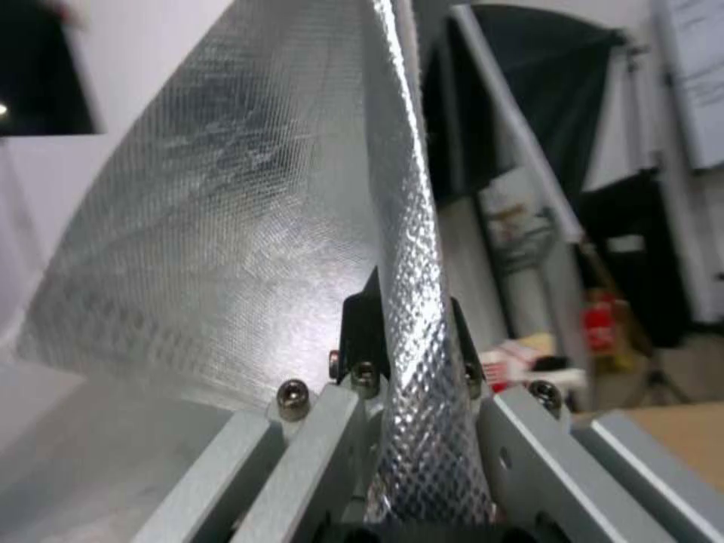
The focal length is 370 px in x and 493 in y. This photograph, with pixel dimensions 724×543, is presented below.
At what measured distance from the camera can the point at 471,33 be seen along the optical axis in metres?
1.096

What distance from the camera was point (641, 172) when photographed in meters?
2.114

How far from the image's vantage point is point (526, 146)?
44.27 inches

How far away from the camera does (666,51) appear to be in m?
1.891

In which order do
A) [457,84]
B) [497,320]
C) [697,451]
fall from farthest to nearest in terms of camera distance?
[497,320]
[457,84]
[697,451]

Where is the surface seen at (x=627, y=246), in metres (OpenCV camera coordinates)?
(1.627, -0.132, 2.259)

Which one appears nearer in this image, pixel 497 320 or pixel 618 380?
pixel 497 320

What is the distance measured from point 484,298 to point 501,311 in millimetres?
78

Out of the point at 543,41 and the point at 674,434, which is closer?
the point at 674,434

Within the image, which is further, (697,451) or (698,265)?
(698,265)

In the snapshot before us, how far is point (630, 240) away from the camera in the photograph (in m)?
2.237

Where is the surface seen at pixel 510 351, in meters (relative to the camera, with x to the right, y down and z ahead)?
(0.515, 0.204, 1.293)

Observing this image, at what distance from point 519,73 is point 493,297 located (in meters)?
0.600

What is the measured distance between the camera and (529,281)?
1.701 metres

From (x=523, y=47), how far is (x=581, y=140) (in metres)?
0.282

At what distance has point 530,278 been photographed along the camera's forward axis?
170.3 cm

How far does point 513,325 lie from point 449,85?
2.402 feet

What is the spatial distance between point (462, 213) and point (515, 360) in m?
0.424

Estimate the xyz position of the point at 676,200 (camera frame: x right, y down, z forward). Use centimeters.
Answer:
(176.2, -31.6, 205.2)

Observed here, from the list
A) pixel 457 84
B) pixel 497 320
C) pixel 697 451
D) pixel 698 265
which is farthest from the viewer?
pixel 698 265

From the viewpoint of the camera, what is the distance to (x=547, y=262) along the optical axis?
177.8 cm

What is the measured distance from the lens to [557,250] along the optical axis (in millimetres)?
1943

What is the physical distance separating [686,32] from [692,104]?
0.269 meters
